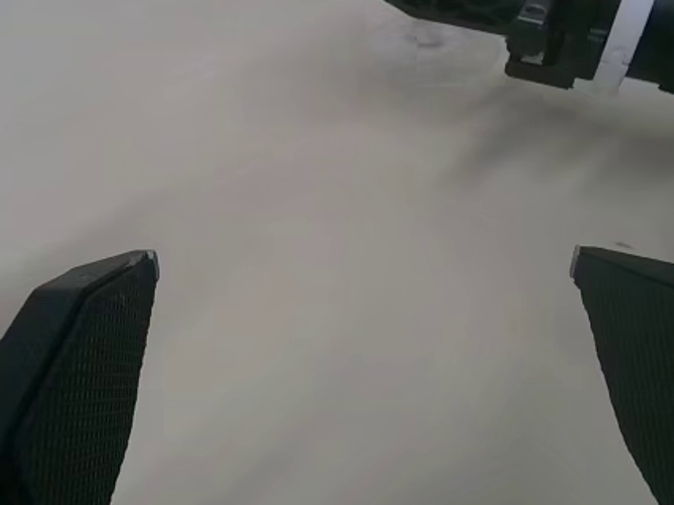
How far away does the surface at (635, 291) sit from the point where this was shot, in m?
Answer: That's 0.088 metres.
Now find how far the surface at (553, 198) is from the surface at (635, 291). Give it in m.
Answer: I'd say 0.184 metres.
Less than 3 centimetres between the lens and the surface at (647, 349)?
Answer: no
